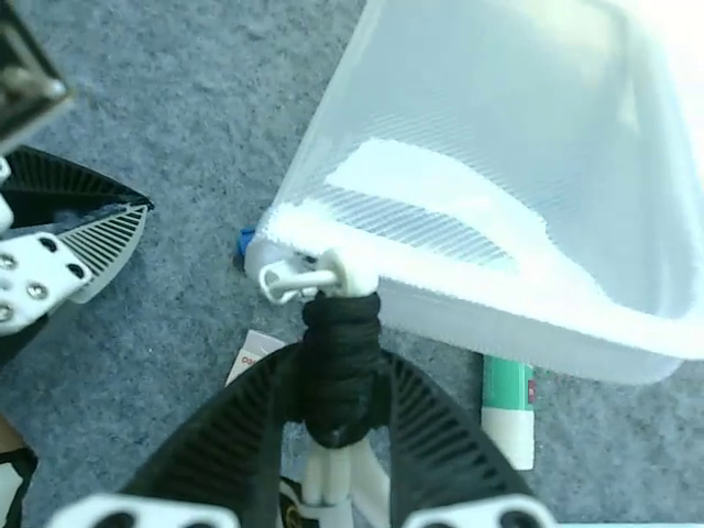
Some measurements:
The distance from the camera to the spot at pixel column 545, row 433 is 20.7 centimetres.
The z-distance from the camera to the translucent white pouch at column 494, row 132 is 23.2 centimetres.
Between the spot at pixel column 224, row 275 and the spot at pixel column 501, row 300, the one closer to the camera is the spot at pixel column 501, row 300.
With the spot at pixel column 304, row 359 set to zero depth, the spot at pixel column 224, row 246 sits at 10.4 centimetres.
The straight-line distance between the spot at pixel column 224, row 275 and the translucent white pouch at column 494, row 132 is 14.0 centimetres.
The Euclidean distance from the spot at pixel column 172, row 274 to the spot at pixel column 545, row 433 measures 17.2 centimetres.
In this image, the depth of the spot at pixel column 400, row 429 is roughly 9.7 centimetres.
